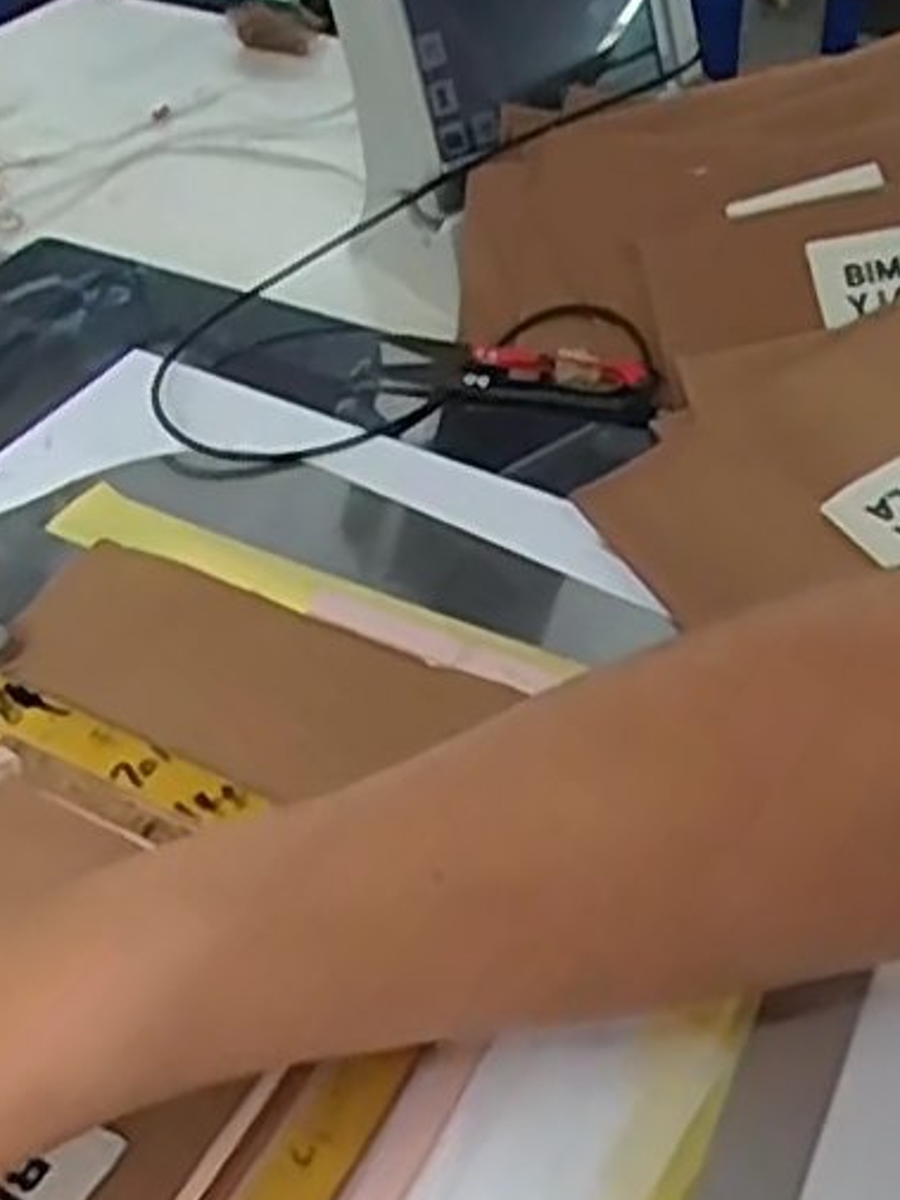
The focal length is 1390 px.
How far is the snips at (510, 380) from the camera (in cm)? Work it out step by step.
Opposite edges: (370, 362), (656, 397)
Actual size ~ 10.7 cm
Size in pixels = sqrt((656 - 370)**2 + (397 - 362)**2) = 288 px
Depth = focal length * actual size / size in pixels = 1390 * 10.7 / 288 = 51.6 cm
